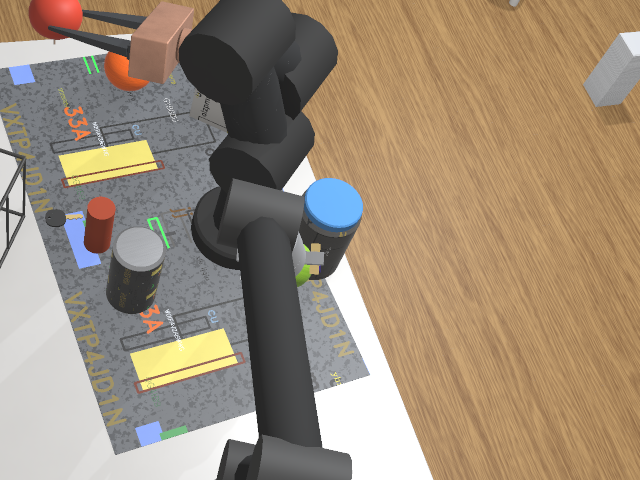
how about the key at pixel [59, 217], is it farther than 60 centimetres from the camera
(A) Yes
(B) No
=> (A)
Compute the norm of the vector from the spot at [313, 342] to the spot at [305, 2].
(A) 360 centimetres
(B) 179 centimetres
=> (B)
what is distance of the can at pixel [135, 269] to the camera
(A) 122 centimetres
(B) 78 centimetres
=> (A)
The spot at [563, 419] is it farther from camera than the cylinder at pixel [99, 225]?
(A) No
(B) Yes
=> (B)
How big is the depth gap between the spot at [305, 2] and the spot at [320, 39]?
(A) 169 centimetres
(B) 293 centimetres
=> (A)
